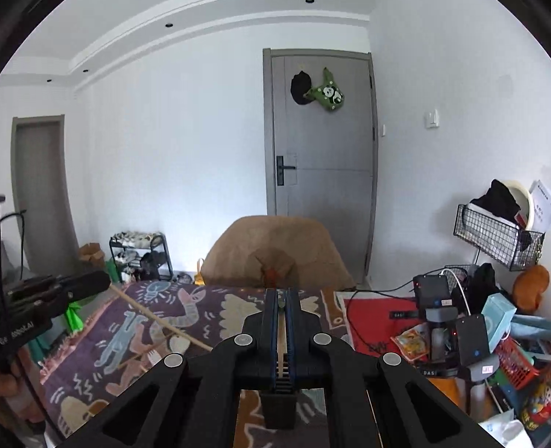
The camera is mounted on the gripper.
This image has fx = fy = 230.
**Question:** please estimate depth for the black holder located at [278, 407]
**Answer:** 21.8 centimetres

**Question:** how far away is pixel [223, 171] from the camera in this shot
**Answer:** 179.5 centimetres

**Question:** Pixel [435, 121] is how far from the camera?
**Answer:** 73.6 centimetres

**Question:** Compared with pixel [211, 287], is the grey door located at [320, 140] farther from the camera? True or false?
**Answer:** true

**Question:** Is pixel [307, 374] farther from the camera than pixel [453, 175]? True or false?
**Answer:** false

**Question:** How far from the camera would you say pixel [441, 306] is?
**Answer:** 35.6 centimetres

